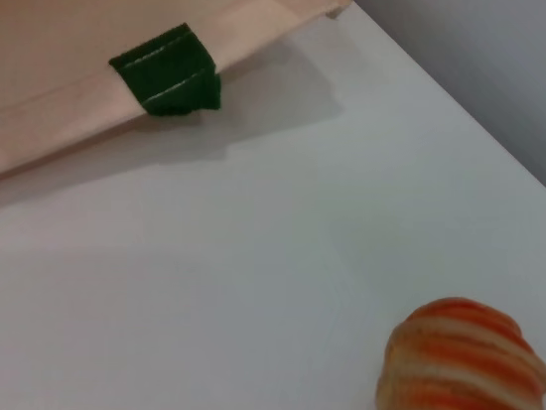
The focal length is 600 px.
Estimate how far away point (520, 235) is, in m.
0.298
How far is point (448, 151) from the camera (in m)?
0.325
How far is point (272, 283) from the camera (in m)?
0.252
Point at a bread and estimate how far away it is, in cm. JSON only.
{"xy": [462, 386], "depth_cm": 19.5}
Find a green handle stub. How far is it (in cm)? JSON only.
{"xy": [169, 72], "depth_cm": 27.2}
